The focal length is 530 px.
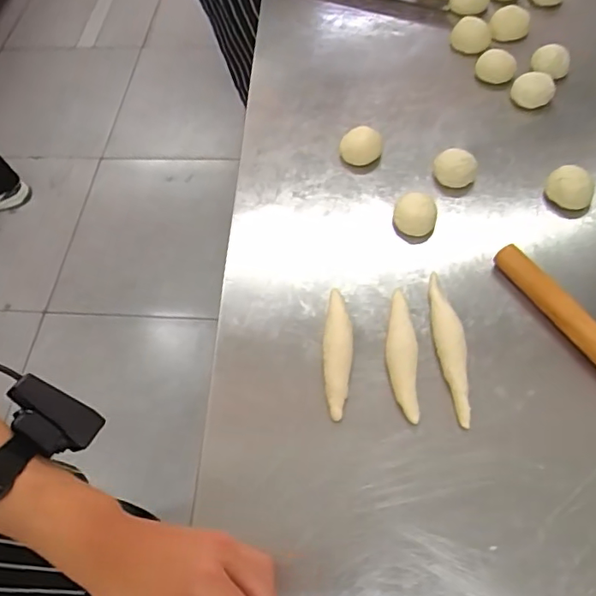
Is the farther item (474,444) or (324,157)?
(324,157)

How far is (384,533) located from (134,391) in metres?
1.03

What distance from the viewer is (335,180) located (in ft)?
2.10

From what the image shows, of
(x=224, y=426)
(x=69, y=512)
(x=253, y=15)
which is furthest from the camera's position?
(x=253, y=15)

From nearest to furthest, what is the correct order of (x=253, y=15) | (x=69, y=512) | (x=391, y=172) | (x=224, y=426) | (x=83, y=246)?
(x=69, y=512), (x=224, y=426), (x=391, y=172), (x=253, y=15), (x=83, y=246)

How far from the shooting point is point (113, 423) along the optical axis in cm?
131.7

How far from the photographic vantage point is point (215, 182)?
1.76 m

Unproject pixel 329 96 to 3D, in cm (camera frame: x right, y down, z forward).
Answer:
(4.2, -27.3, 71.9)

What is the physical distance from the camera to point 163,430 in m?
1.32

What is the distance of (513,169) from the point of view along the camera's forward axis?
0.63m

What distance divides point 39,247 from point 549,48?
1.59m

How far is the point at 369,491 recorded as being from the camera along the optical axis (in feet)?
1.50

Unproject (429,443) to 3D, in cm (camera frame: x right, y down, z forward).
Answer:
(11.7, 12.9, 47.5)

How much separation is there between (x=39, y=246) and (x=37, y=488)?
156.9 centimetres

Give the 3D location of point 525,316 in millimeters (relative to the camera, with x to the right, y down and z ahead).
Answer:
(226, 18, 530)

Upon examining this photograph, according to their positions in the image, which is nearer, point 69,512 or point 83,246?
point 69,512

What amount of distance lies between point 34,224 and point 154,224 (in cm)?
39.2

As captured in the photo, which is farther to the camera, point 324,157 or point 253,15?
point 253,15

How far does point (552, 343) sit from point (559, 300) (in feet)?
0.14

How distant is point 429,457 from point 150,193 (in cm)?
158.5

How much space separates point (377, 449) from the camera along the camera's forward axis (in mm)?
474

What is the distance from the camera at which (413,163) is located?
65.1cm

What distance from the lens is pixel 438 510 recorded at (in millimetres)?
446
